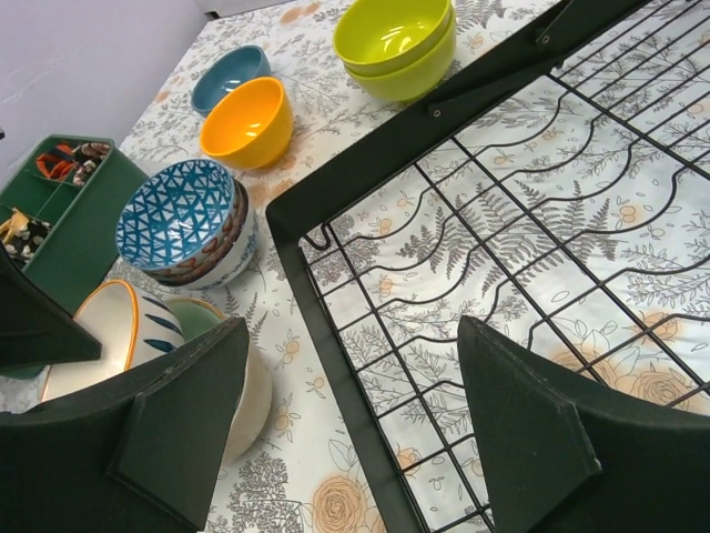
Question: Is the surface at x=672, y=277 nearer to the point the photo was taken from than the surface at x=538, y=43? Yes or no?
Answer: Yes

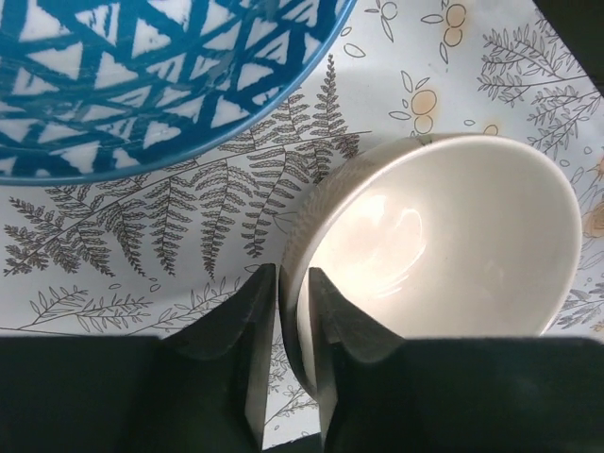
Question: Is the surface at x=377, y=98 nearer to the point the photo was taken from than the surface at x=112, y=148? Yes or no?
Answer: No

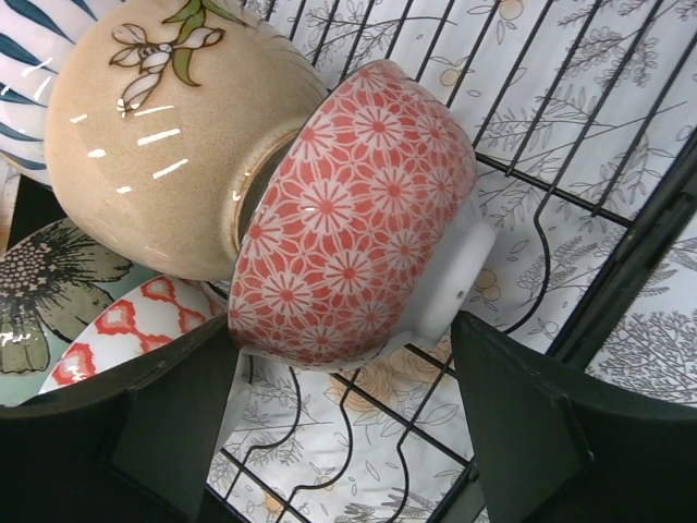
Question: Is the surface at x=96, y=32 nearer to the point the photo was taken from than the surface at x=163, y=411? Yes or no?
Answer: No

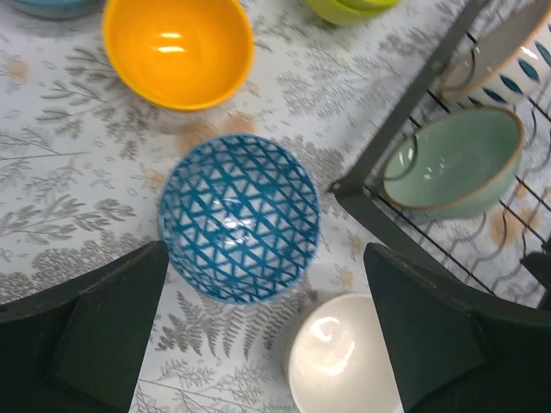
Question: Is the surface at x=275, y=197 nearer to the point the photo was taken from than the surface at x=439, y=177? Yes or no?
Answer: Yes

